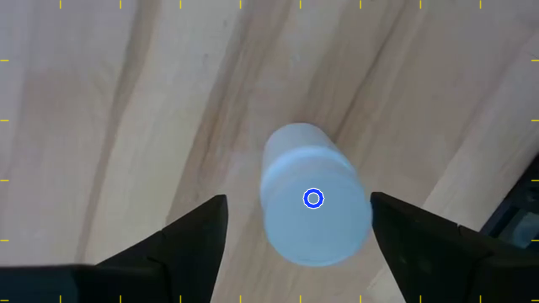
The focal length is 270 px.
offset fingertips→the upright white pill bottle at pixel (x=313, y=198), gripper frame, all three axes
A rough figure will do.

right by 0 cm, then up by 1 cm, then back by 2 cm

